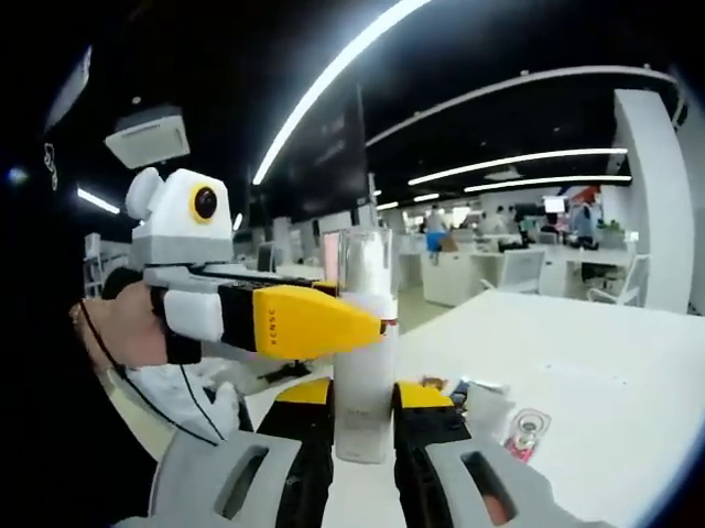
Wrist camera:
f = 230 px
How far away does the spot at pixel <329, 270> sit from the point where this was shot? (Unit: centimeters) Roughly 95.5 cm from the viewpoint.
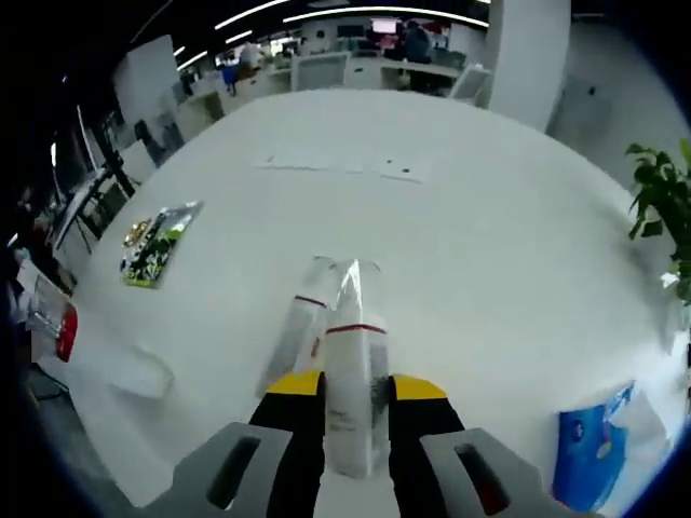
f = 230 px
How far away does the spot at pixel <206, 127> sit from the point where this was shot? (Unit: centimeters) Roughly 247.1 cm from the viewpoint.
